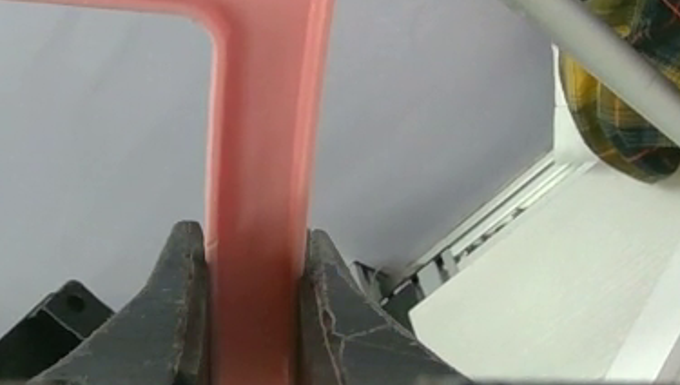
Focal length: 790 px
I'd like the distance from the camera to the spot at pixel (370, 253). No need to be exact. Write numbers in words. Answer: seventy-six centimetres
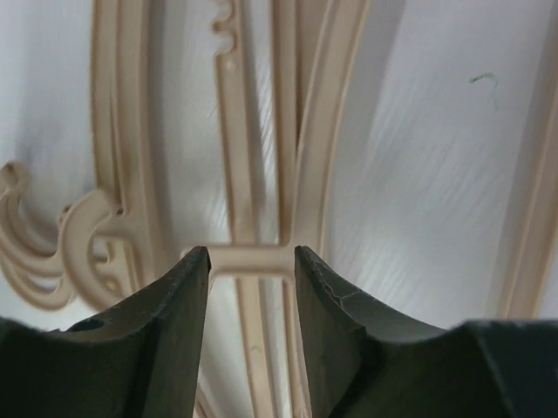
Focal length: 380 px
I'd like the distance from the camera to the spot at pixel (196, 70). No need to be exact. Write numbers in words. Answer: twenty centimetres
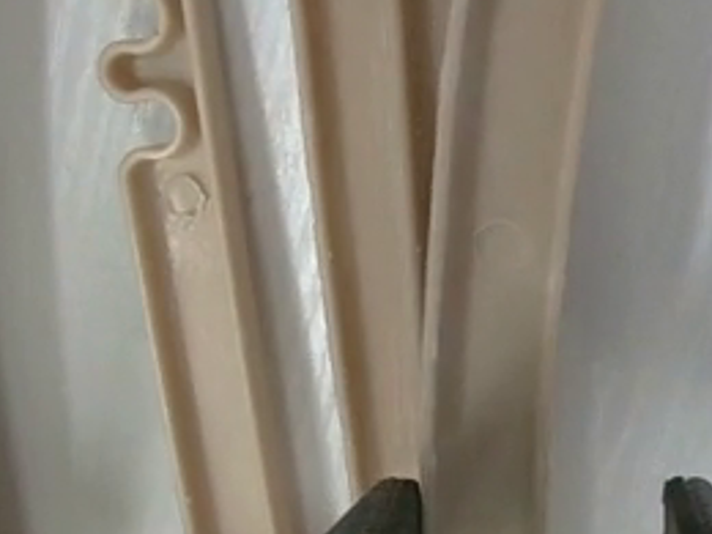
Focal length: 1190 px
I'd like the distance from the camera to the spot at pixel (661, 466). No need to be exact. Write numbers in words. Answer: seventeen centimetres
